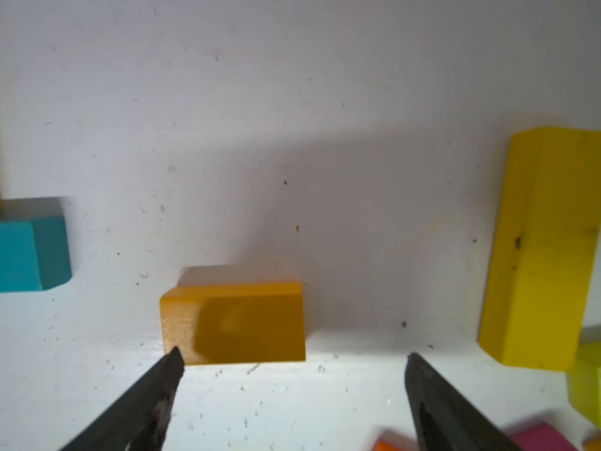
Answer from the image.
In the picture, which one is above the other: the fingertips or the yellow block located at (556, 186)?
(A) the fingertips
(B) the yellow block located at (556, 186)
B
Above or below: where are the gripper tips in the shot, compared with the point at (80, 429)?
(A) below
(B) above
B
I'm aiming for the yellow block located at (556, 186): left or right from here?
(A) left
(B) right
B
